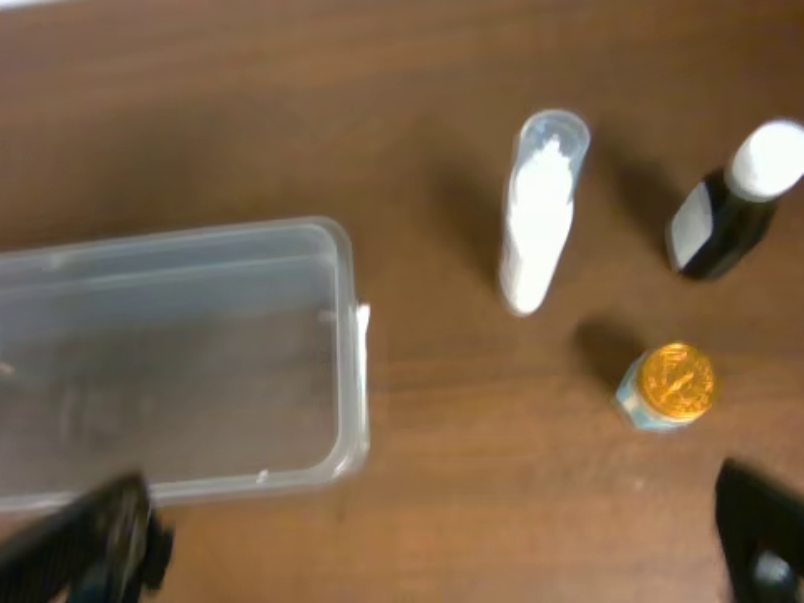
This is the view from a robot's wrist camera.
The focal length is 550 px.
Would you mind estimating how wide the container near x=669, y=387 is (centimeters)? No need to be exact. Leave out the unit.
4
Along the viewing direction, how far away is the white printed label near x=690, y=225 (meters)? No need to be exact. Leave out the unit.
0.32
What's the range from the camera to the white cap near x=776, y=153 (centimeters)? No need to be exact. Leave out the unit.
25
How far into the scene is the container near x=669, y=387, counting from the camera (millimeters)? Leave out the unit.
281
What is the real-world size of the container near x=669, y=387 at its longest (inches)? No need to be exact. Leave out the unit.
2
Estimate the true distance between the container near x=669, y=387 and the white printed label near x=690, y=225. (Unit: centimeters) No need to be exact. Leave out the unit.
10
